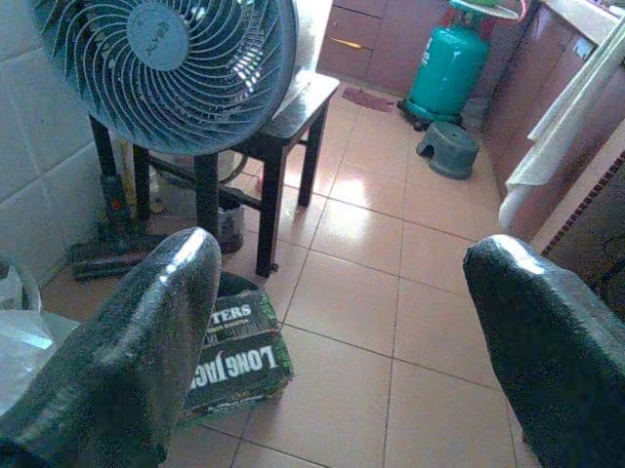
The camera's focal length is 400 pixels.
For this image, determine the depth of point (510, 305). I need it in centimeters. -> Point (510, 305) sits 7.9cm from the camera.
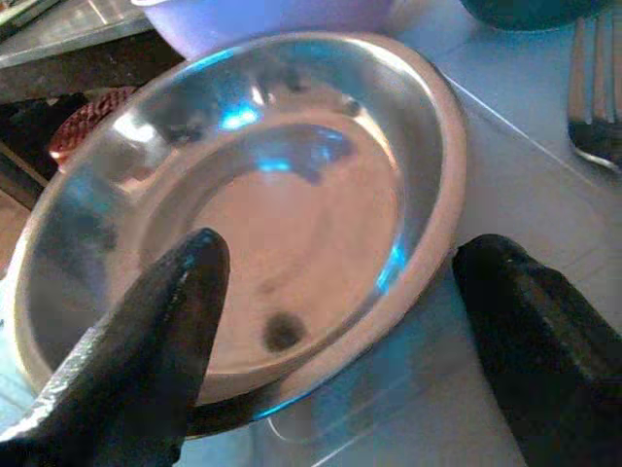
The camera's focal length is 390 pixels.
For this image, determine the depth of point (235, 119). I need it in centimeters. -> Point (235, 119) sits 17.6cm from the camera.
